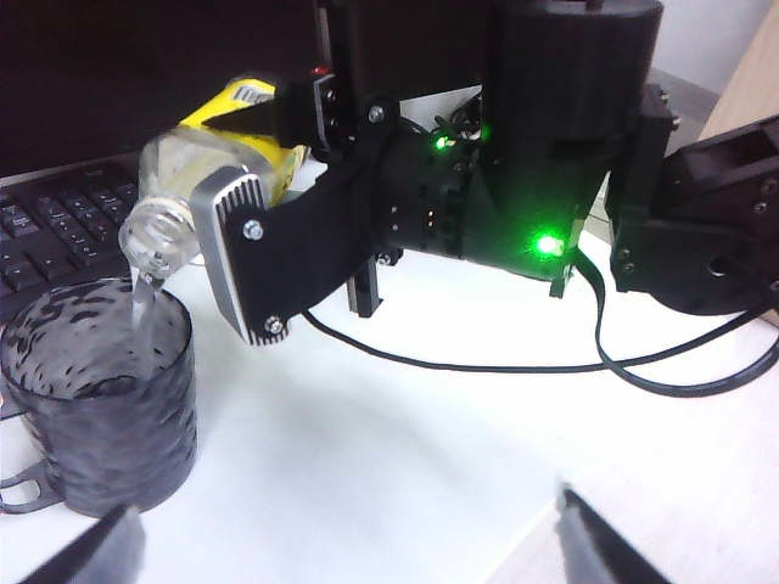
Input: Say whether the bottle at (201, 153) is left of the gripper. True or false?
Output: true
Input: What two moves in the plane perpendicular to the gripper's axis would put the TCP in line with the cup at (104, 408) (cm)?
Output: It's 11.2 centimetres to the left and 7.1 centimetres down in the gripper's frame.
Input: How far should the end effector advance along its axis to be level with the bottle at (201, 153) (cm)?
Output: 17.9 centimetres or so.
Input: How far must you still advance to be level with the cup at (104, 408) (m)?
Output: 0.110 metres along the approach axis.
